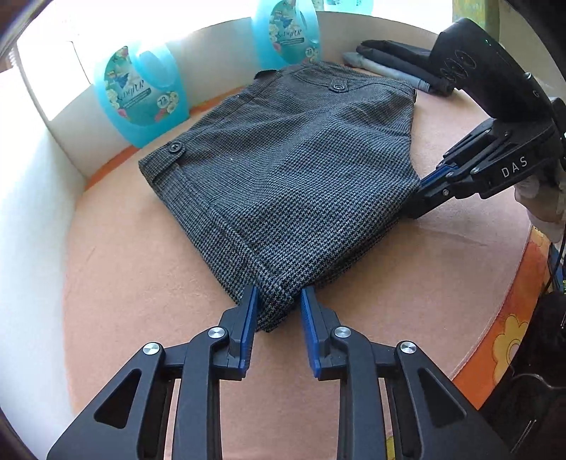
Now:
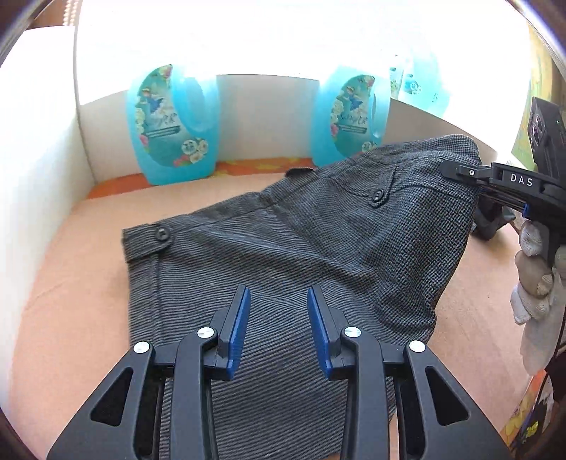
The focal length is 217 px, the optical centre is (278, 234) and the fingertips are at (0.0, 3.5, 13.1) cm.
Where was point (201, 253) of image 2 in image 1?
[213, 146]
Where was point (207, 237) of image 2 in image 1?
[212, 134]
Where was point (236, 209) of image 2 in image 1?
[225, 111]
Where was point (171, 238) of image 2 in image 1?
[184, 147]
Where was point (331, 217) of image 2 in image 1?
[303, 95]
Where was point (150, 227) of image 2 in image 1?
[163, 147]
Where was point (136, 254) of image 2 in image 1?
[159, 170]
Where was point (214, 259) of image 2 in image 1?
[225, 145]
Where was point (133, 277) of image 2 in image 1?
[163, 187]
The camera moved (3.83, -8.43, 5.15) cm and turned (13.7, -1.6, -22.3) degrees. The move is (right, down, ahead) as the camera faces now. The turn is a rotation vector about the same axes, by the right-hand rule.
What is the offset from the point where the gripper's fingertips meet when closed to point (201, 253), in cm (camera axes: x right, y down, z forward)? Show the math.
Same point in image 1: (213, 146)
Lens distortion: too large to triangulate
Depth by eye ≈ 19.6 cm
Right of the camera ≈ -7.2 cm
Down from the camera ≈ 1.8 cm
Offset = (right, down, depth) - fingertips = (-7.2, 1.8, 19.6) - (0.0, 3.5, 13.1) = (-7.2, -1.7, 6.5) cm
Would closing now pinch that exact spot? no
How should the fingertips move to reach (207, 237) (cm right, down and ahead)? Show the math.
Same point in image 1: (212, 134)
Lens distortion: too large to triangulate
Depth by eye ≈ 20.6 cm
Right of the camera ≈ -7.0 cm
Down from the camera ≈ 0.3 cm
Offset = (right, down, depth) - fingertips = (-7.0, 0.3, 20.6) - (0.0, 3.5, 13.1) = (-7.0, -3.2, 7.5) cm
Would closing now pinch that exact spot? no
